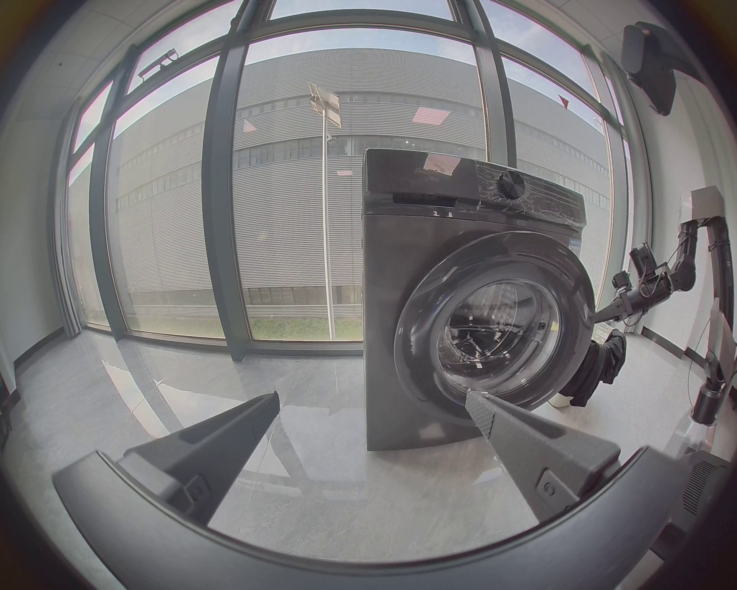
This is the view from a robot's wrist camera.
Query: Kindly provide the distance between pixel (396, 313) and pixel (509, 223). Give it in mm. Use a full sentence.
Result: Going straight from pixel (396, 313) to pixel (509, 223) covers 300mm.
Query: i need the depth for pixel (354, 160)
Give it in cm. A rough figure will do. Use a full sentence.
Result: Pixel (354, 160) lies at roughly 86cm from the camera.
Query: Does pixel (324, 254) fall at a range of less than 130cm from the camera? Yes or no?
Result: Yes.
